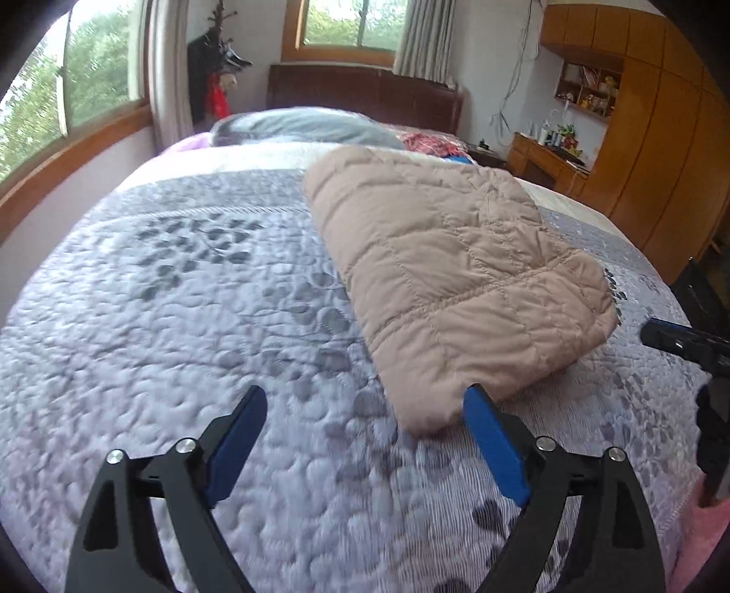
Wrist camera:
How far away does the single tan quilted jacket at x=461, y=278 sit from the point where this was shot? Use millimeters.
176mm
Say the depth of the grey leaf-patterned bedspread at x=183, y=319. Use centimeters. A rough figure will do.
20cm
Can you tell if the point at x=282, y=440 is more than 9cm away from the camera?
yes
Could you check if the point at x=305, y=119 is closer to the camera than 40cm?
no
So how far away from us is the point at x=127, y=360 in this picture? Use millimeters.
162mm
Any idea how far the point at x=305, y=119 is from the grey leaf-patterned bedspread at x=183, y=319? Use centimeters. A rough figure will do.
85cm
